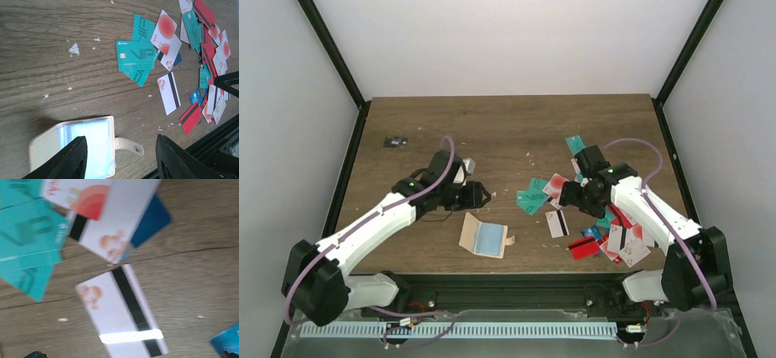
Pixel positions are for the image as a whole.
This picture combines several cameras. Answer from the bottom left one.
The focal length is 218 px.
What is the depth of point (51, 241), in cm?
18.5
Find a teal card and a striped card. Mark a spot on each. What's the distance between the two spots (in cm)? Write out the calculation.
Teal card: pixel (17, 237), depth: about 19.3 cm
Striped card: pixel (123, 315), depth: about 19.0 cm
Offset across the image: about 11.7 cm
Depth offset = 19.3 - 19.0 = 0.3 cm
Total distance = sqrt(offset across the image^2 + depth offset^2) = sqrt(11.7^2 + 0.3^2) = 11.7 cm
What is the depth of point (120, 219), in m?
0.166
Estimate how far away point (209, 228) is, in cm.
15.2
